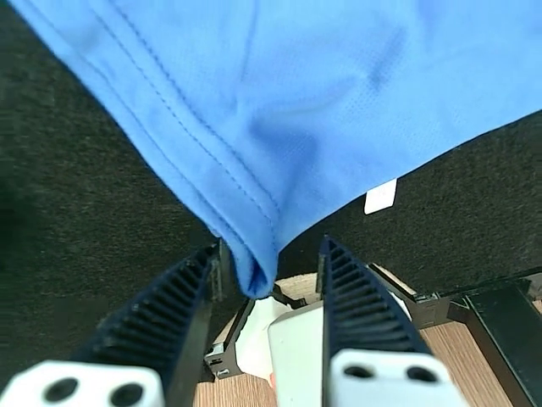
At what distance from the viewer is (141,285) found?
201 millimetres

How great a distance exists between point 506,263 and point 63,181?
252 millimetres

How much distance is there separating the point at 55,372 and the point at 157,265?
12.2 cm

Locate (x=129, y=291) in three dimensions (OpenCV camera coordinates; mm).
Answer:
(-70, 49, 202)

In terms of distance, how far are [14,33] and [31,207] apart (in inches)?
2.85

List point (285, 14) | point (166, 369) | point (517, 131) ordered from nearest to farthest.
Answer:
point (166, 369)
point (285, 14)
point (517, 131)

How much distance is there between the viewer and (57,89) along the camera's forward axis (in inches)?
5.34

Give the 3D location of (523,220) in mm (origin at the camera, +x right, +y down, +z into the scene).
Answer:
(148, 13, 218)

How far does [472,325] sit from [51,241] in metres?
0.25

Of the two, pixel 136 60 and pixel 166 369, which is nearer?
pixel 166 369

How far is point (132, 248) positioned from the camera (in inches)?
7.28

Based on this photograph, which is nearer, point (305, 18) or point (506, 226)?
point (305, 18)

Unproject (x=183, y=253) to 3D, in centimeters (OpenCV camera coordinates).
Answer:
(-3.9, 2.7, 19.1)

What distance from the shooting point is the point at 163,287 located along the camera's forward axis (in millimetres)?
104

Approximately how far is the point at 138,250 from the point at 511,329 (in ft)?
0.74

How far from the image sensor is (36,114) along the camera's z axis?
0.14 meters

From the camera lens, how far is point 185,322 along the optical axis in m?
0.10

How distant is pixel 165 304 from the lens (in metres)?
0.10

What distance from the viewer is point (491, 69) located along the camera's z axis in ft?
0.47

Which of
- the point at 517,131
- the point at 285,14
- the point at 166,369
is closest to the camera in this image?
the point at 166,369

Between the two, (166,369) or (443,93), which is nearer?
(166,369)

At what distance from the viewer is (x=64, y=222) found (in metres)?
0.17

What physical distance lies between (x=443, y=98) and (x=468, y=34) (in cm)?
2.3
